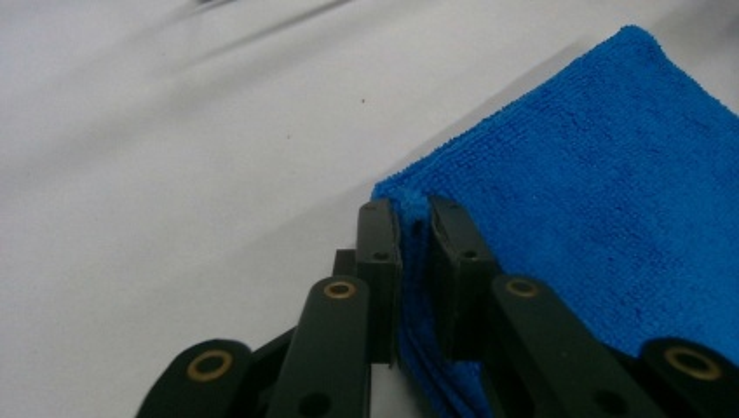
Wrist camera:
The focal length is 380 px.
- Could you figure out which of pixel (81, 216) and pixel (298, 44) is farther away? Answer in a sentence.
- It would be pixel (298, 44).
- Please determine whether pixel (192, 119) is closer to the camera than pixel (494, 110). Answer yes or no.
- yes
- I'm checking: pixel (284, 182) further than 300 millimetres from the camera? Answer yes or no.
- no
